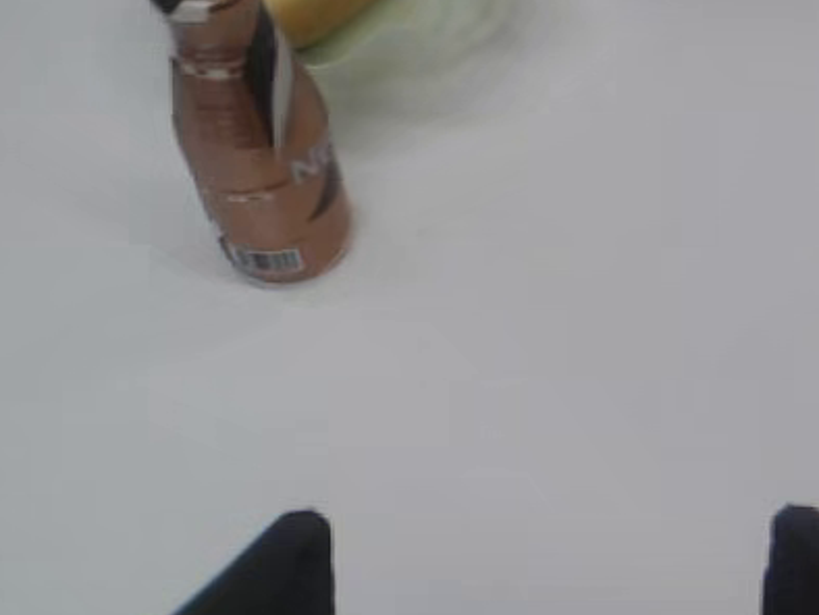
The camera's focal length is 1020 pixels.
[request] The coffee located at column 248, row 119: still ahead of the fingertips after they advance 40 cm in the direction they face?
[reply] no
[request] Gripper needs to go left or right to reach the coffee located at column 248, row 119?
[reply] left
